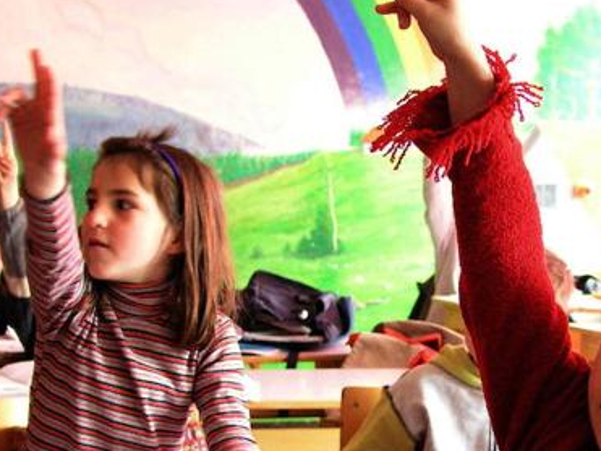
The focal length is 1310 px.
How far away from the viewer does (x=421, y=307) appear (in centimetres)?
586

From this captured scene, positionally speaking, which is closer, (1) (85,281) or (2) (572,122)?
(1) (85,281)

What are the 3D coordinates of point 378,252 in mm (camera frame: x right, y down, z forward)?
(407, 140, 6878)

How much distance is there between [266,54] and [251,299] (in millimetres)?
2128

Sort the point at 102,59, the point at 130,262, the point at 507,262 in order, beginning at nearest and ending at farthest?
the point at 507,262, the point at 130,262, the point at 102,59

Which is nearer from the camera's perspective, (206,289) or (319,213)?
(206,289)

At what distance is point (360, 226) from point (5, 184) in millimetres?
4735

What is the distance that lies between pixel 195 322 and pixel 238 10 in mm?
4859

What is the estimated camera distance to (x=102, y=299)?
2.08 meters

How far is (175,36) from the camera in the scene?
6.62m

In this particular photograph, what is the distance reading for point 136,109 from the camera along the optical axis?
6546 mm

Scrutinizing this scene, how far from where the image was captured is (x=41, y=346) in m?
2.10

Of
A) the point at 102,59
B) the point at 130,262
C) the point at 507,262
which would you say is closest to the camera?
the point at 507,262

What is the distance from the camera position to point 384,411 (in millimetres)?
2665

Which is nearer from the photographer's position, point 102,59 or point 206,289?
point 206,289

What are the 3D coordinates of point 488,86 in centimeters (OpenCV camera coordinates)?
(16, -12, 114)

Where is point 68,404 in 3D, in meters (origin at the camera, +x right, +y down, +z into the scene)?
(-0.36, 0.27, 2.04)

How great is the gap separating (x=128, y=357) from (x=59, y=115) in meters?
0.44

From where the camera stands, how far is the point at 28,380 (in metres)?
3.40

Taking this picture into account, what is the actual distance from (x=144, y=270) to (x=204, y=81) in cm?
464

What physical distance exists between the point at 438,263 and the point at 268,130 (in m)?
1.48

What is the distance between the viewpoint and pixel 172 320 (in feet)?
6.72

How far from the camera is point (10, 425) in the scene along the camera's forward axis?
2.29 m
